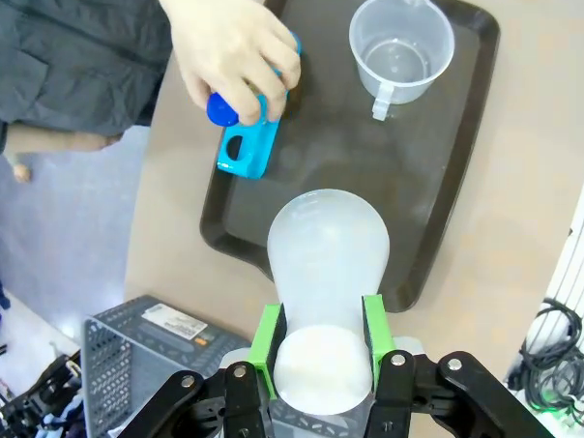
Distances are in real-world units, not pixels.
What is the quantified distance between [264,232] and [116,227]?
1.424 m

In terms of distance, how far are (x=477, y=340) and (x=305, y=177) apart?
0.320 m

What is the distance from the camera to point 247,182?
44.6 cm

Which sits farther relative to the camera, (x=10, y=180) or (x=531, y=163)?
(x=10, y=180)

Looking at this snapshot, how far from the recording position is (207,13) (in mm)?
240

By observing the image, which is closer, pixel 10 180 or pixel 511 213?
pixel 511 213

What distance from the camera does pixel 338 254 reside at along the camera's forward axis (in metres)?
0.177

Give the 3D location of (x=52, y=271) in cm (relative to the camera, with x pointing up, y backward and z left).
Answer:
(-31.1, -177.6, 145.4)

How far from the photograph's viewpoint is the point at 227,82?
0.842 feet

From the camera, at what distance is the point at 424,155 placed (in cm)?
39.2

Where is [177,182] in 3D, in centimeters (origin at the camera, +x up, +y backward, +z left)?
(5.2, -47.4, 16.0)

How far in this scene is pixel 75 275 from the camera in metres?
1.725

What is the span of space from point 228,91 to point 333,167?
0.190 meters

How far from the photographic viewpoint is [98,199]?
5.268 feet

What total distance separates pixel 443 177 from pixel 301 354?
13.37 inches

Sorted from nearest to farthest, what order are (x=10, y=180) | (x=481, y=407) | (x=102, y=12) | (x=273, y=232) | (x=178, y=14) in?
(x=481, y=407) < (x=273, y=232) < (x=178, y=14) < (x=102, y=12) < (x=10, y=180)

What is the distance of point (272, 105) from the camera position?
292 mm

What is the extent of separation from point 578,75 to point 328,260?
450mm

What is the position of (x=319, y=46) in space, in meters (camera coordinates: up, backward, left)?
(0.213, -0.399, -0.034)

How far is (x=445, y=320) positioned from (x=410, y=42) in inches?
13.96

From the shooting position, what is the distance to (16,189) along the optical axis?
5.836 ft

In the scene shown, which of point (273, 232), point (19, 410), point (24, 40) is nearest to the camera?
point (273, 232)

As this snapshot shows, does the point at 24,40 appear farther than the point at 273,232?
Yes
